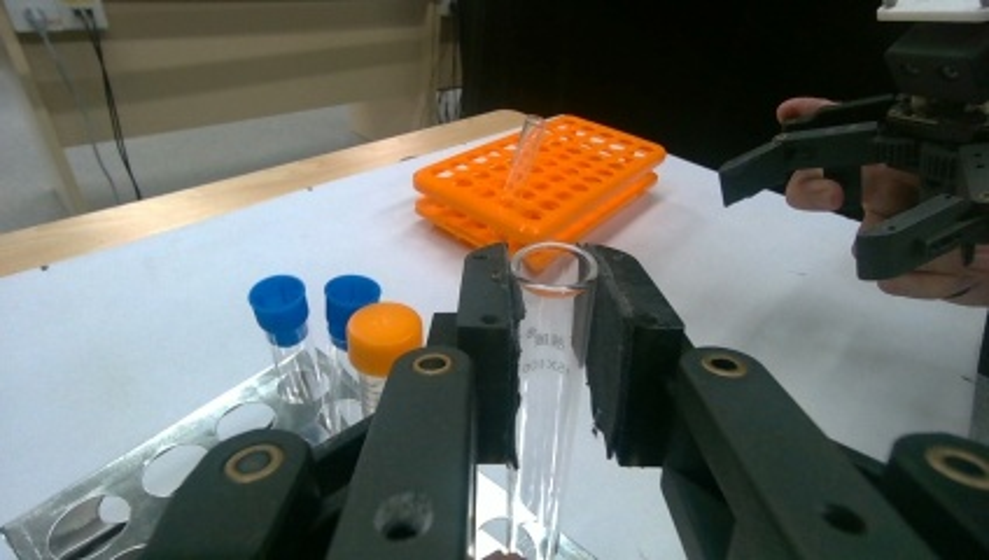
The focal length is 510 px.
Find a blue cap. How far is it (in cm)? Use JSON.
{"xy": [351, 290], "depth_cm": 15.4}
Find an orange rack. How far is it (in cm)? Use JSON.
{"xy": [591, 169], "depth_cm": 44.7}
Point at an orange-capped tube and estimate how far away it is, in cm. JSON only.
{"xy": [386, 323], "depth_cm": 14.0}
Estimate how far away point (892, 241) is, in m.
0.184
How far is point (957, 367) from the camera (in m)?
0.348
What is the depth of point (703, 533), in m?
0.070
